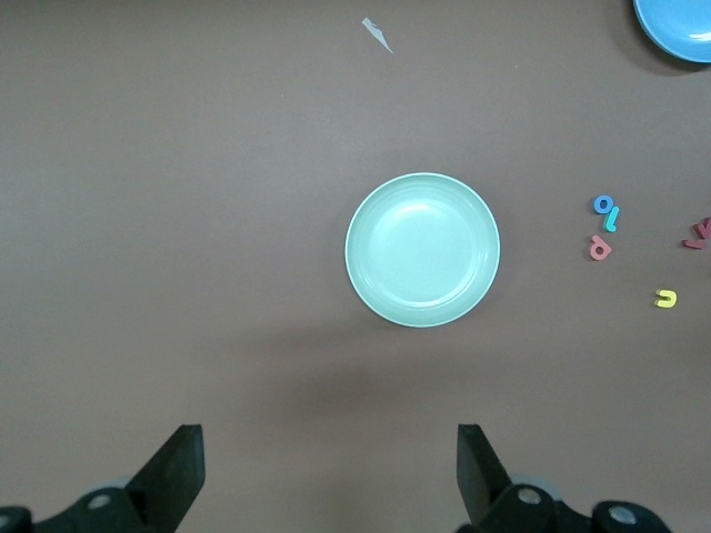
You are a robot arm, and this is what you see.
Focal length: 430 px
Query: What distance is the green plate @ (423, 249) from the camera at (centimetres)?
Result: The depth is 57 cm.
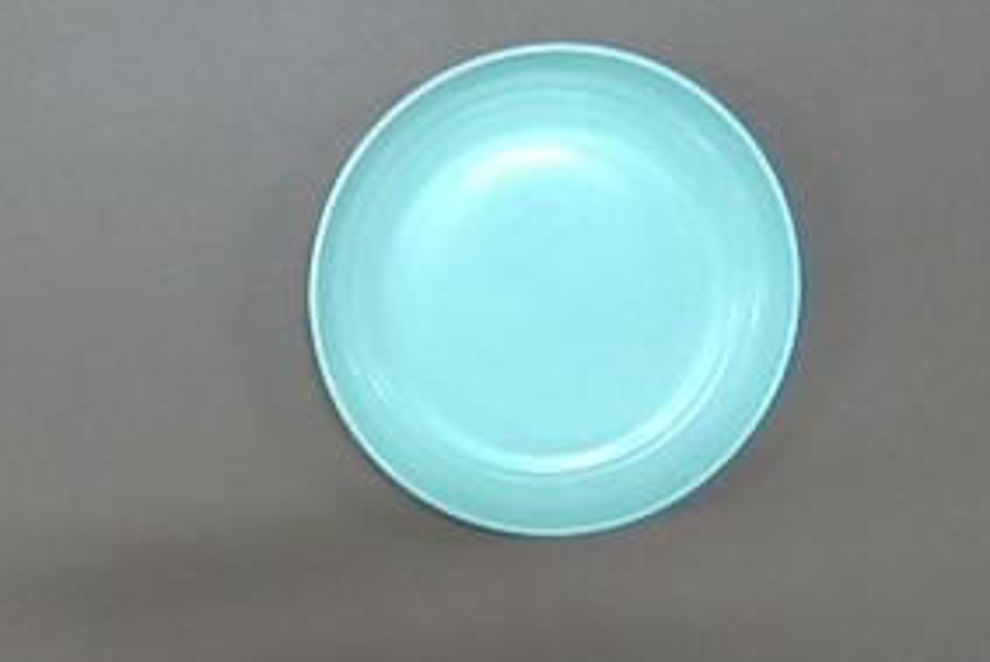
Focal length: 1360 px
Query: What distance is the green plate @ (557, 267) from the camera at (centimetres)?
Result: The depth is 56 cm.
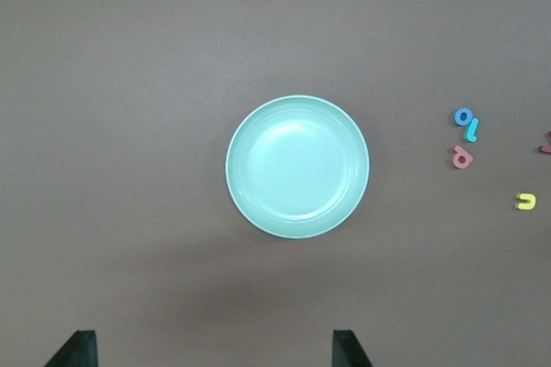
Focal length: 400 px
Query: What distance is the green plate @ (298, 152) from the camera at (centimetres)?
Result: The depth is 56 cm.
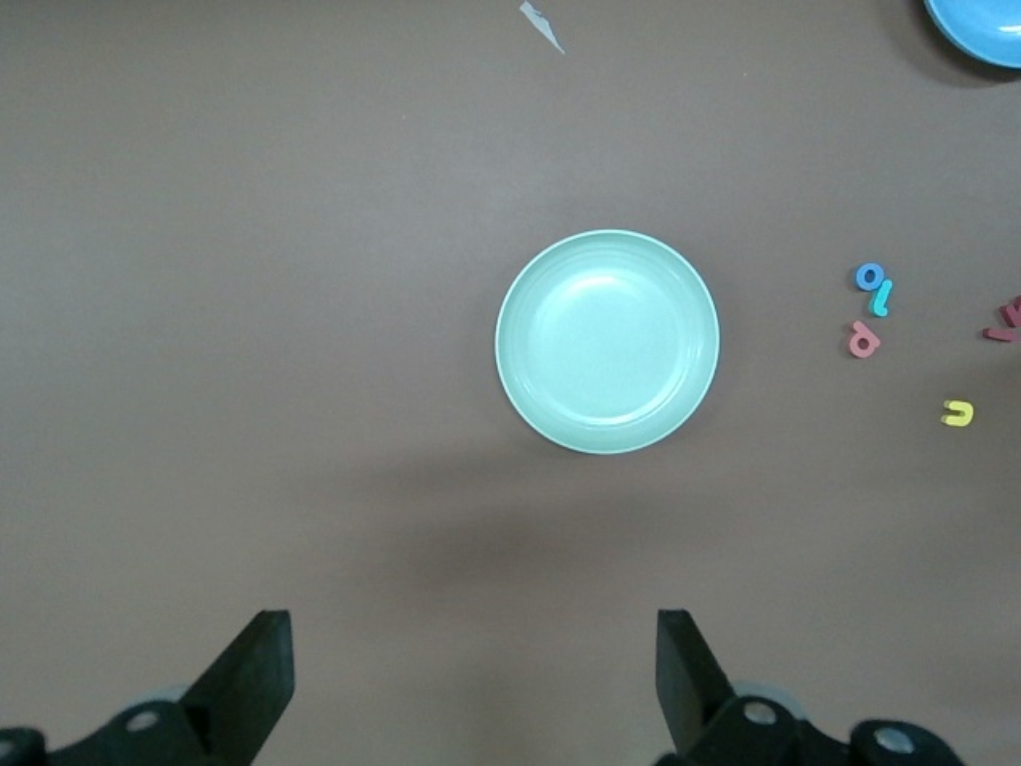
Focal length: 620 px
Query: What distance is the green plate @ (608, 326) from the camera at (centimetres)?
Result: The depth is 56 cm.
